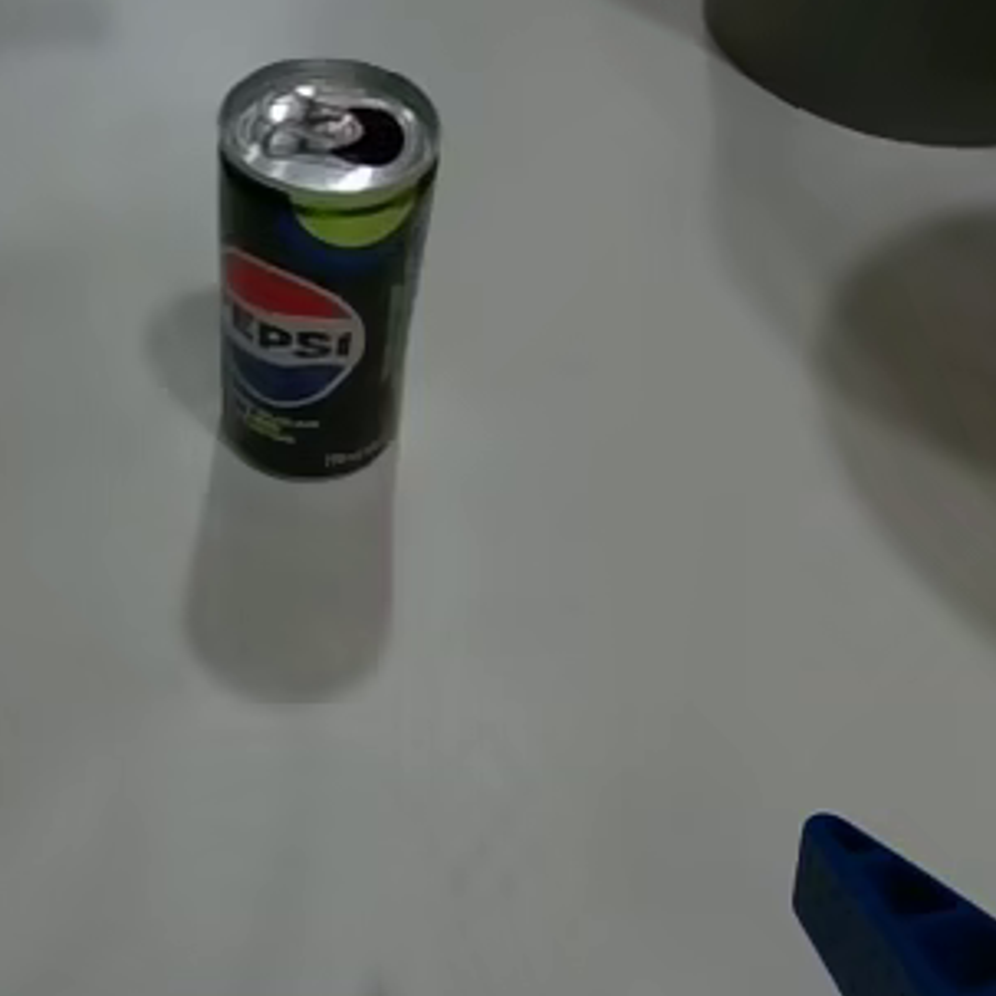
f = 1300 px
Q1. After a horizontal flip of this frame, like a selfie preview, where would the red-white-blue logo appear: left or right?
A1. right

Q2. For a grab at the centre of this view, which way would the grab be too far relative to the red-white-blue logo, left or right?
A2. right

